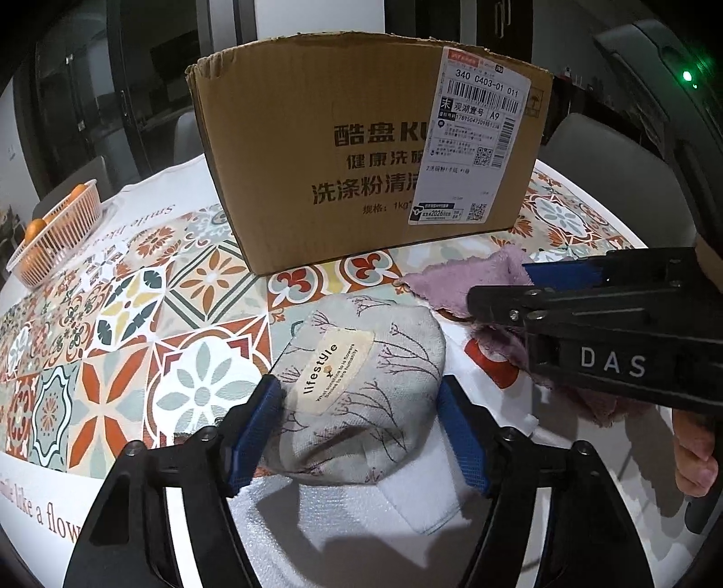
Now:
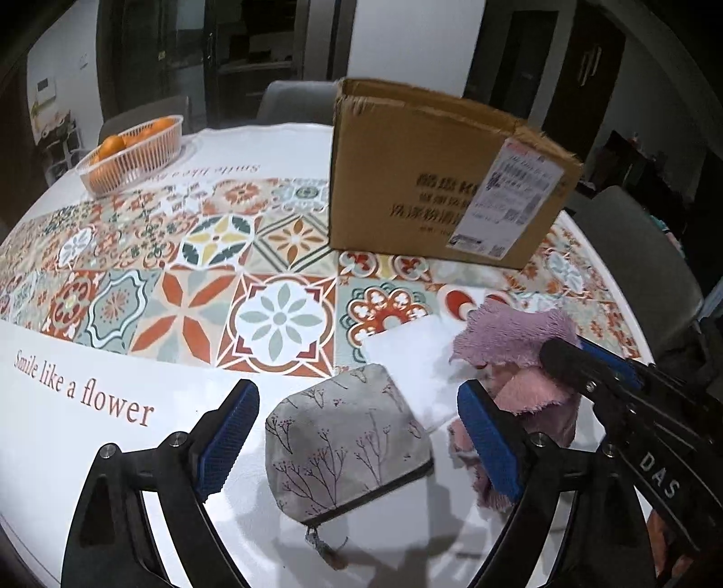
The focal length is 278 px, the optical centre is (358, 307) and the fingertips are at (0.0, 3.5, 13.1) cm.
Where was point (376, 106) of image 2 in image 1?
[238, 53]
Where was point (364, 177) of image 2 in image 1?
[258, 156]
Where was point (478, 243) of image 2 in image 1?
[451, 207]
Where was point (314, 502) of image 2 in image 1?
out of view
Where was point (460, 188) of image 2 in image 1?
[401, 133]
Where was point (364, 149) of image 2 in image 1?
[241, 117]
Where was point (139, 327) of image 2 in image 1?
[70, 437]
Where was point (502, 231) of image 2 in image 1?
[476, 182]
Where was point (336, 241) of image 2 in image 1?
[256, 262]
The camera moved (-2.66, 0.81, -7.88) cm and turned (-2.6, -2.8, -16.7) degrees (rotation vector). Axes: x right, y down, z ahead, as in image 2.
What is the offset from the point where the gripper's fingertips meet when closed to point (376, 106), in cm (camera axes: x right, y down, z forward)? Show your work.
In image 1: (238, 53)
Lens distortion: too large to triangulate
Estimated depth ≈ 15.2 cm
Right of the camera ≈ 1.2 cm
Down from the camera ≈ -13.6 cm
Offset = (right, down, depth) - fingertips = (1.2, -13.6, 15.2) - (0.0, 3.5, 13.1) = (1.2, -17.1, 2.1) cm
If I closed now, would that point be between the fingertips? no
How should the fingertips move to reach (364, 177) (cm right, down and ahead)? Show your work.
In image 1: (258, 156)
Lens distortion: too large to triangulate
Estimated depth ≈ 20.0 cm
Right of the camera ≈ 0.5 cm
Down from the camera ≈ -10.1 cm
Offset = (right, down, depth) - fingertips = (0.5, -10.1, 20.0) - (0.0, 3.5, 13.1) = (0.5, -13.6, 6.9) cm
If I closed now, would that point be between the fingertips? no
